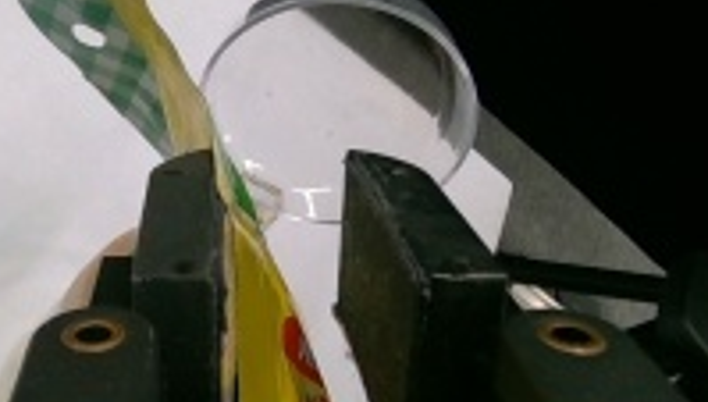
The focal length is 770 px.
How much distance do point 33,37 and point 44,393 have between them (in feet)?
1.08

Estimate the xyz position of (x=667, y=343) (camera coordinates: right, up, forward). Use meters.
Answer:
(0.150, -0.070, 0.413)

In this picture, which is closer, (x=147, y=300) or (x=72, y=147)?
(x=147, y=300)

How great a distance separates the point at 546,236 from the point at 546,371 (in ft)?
5.38

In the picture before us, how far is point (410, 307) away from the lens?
0.277ft

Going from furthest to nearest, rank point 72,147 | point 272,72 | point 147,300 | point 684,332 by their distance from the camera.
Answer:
point 684,332 > point 72,147 > point 272,72 > point 147,300

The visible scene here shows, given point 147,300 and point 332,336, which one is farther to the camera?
point 332,336

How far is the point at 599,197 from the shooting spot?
150.9 cm

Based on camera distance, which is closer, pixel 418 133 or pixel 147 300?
pixel 147 300

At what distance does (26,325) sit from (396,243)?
24.2 cm

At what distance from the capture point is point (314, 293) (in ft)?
1.26

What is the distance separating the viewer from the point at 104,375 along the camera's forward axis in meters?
0.07

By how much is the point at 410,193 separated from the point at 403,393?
0.089 ft

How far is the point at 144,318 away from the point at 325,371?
0.30m

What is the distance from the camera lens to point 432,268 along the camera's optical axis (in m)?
0.08

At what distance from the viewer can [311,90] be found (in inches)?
9.21

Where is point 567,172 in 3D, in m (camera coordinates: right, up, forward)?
(0.376, 0.051, 1.497)

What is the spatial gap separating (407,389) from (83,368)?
0.04 m

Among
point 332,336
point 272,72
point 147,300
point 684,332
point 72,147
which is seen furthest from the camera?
point 684,332

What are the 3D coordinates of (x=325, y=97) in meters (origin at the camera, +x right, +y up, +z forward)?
(-0.009, 0.031, 0.235)

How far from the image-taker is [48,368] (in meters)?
0.07

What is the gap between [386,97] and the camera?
0.23 meters

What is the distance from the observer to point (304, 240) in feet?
1.30
